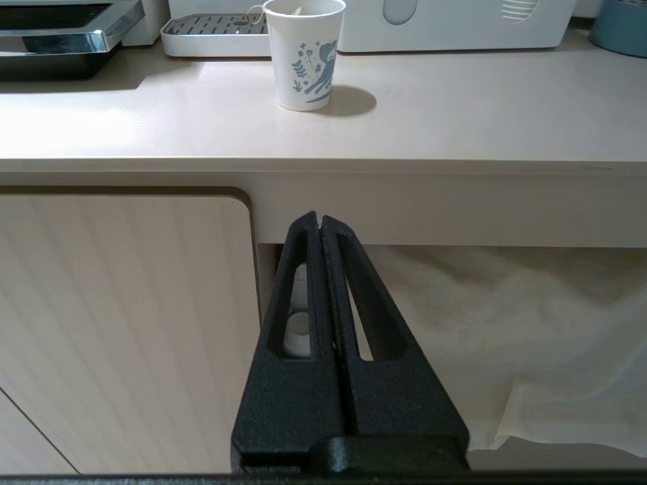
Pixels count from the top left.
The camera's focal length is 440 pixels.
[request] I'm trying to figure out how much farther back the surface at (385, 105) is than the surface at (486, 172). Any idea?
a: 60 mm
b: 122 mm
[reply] a
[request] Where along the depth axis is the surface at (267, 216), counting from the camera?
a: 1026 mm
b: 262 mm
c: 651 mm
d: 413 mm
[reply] d
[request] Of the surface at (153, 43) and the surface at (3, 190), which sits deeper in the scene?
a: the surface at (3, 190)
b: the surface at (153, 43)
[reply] b
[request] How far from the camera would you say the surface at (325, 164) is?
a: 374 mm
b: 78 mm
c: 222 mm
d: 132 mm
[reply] a
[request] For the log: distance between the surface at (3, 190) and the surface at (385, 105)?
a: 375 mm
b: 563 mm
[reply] a
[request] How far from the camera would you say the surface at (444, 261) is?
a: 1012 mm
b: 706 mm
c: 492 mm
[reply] b
